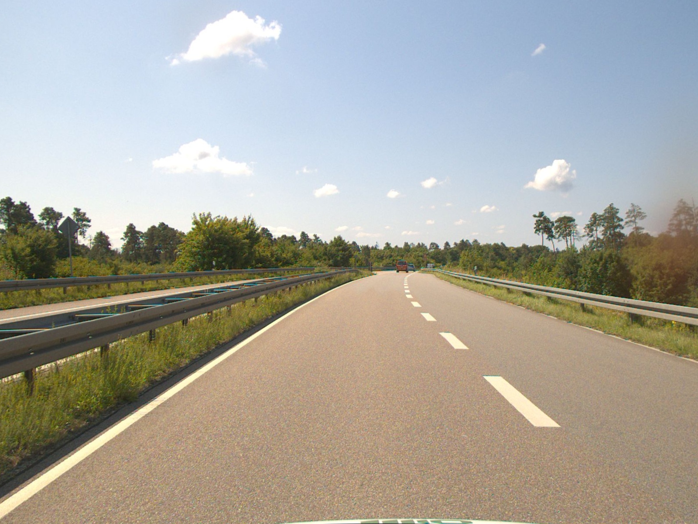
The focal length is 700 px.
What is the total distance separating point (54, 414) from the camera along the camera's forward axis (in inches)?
250

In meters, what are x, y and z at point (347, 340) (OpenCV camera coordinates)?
(-0.02, 1.47, 13.89)

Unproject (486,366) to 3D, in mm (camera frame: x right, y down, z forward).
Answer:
(2064, 1496, 10518)

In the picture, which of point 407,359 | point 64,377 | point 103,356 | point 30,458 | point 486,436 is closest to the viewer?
point 30,458

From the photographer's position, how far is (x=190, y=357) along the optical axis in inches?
420

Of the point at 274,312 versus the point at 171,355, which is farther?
the point at 274,312

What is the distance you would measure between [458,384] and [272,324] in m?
8.78

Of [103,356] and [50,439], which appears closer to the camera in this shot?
[50,439]

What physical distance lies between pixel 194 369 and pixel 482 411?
4.60m

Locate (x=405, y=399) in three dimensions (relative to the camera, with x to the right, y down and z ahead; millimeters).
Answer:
(646, 1481, 7957)

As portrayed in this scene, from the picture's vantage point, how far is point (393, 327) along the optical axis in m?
16.6

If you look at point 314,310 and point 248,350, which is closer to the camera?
point 248,350

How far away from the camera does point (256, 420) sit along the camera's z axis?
6.83 m

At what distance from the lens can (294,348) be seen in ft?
41.2

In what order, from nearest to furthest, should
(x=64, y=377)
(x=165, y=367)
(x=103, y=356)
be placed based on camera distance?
(x=64, y=377), (x=103, y=356), (x=165, y=367)

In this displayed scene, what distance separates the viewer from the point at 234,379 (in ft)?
30.3

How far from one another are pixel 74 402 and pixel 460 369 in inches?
210

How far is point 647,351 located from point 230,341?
7.77 meters

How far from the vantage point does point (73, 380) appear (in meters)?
7.13

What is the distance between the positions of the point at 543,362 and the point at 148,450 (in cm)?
705

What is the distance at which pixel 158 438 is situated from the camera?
614 cm

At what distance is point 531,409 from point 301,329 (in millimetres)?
9079

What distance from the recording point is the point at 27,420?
5.70 metres
